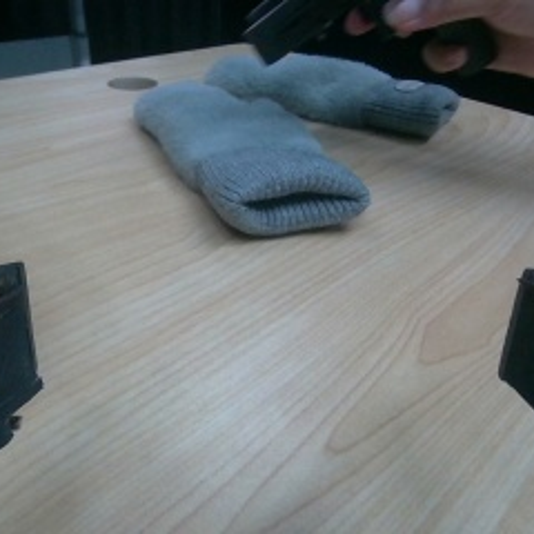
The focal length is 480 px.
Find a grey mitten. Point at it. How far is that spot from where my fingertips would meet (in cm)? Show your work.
Where the fingertips would meet: at (263, 299), depth ≈ 11.4 cm
Grey mitten: at (334, 92), depth ≈ 40.4 cm
Forward = object depth - fingertip depth = 40.4 - 11.4 = 29.0 cm
Right of the fingertips ≈ 8.4 cm
Down from the fingertips ≈ -15.4 cm
Straight-line distance = sqrt(forward^2 + right^2 + down^2) = sqrt(29.0^2 + 8.4^2 + (-15.4)^2) = 33.9 cm
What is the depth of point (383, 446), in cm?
15.8
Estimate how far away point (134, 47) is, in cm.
122.3
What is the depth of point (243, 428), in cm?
16.1
